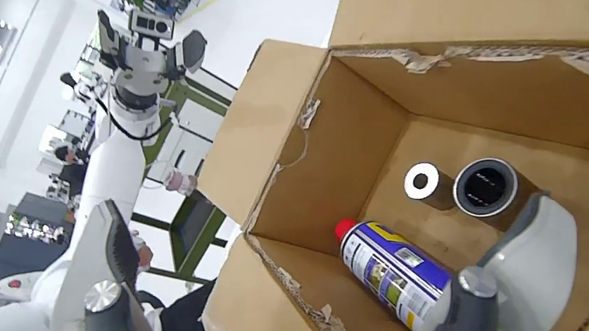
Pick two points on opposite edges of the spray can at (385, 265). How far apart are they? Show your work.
Real span ≈ 6.2 cm
Opposite edges: (369, 289), (404, 239)
Span in pixels = √((404 - 369)² + (289 - 239)²) = 61 px
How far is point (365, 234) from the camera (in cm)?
37.0
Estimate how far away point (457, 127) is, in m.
0.391
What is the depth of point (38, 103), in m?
5.702
